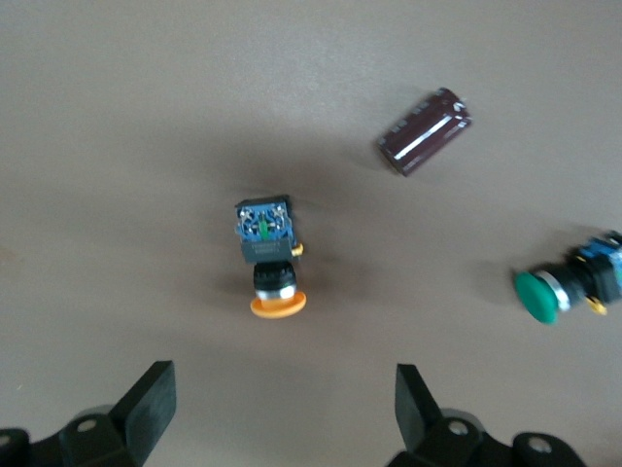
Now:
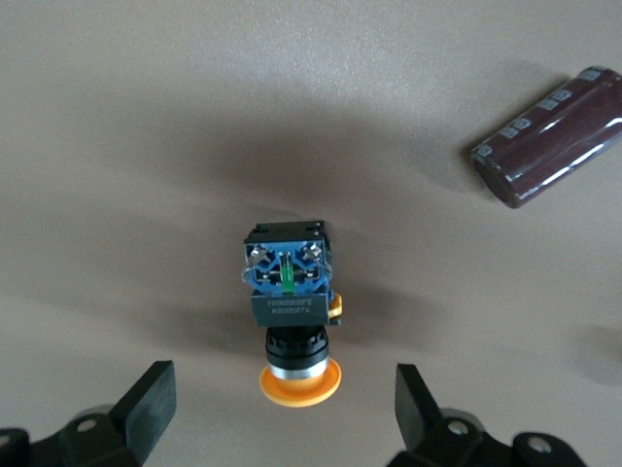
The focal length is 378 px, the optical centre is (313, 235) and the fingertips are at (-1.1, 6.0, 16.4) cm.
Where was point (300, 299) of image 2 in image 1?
[273, 242]
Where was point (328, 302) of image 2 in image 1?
[291, 244]
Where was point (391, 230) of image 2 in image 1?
[333, 198]
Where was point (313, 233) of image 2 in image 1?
[279, 199]
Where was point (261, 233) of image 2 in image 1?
[246, 202]
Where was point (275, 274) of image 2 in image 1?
[256, 227]
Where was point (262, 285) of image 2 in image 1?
[248, 235]
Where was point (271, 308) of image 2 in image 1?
[254, 250]
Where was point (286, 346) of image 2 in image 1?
[265, 276]
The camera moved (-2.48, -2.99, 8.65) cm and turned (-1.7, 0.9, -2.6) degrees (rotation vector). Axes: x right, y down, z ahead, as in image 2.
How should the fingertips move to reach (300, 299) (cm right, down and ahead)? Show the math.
Match in image 1: (273, 242)
Lens distortion: small
With the camera's turn undone = (273, 242) rotated by (1.7, -0.9, 2.6) degrees = (267, 229)
Disparity in y = 229 - 299 = -70 px
Pixels from centre = 229 - 235 = -6 px
Depth = (focal length * move down - pixels from centre * move ahead) / disparity = (378 * (-2.99) - (-6) * 8.65) / (-70) = (-1130.22 - (-51.9)) / (-70) = -1078.32 / (-70) = 15.4 cm
Right of the camera = (x - centre x) * depth / focal length = (300 - 313) * 15.4 / 378 = -0.5 cm
Down from the camera = (y - centre y) * depth / focal length = (299 - 235) * 15.4 / 378 = 2.6 cm
From the fingertips = (right, down, depth) - fingertips = (-0.5, 2.6, 15.4) - (-1.1, 6.0, 16.4) = (0.6, -3.4, -1.0) cm
If I closed now, would that point be between the fingertips? no
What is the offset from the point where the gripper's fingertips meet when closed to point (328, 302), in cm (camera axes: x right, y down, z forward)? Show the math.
Match in image 1: (291, 244)
Lens distortion: small
With the camera's turn undone = (291, 244) rotated by (1.7, -0.9, 2.6) degrees = (285, 232)
Disparity in y = 232 - 302 = -70 px
Pixels from centre = 232 - 235 = -3 px
Depth = (focal length * move down - pixels from centre * move ahead) / disparity = (378 * (-2.99) - (-3) * 8.65) / (-70) = (-1130.22 - (-25.95)) / (-70) = -1104.27 / (-70) = 15.8 cm
Right of the camera = (x - centre x) * depth / focal length = (328 - 313) * 15.8 / 378 = 0.6 cm
Down from the camera = (y - centre y) * depth / focal length = (302 - 235) * 15.8 / 378 = 2.8 cm
From the fingertips = (right, down, depth) - fingertips = (0.6, 2.8, 15.8) - (-1.1, 6.0, 16.4) = (1.7, -3.2, -0.6) cm
If I closed now, would that point be between the fingertips? no
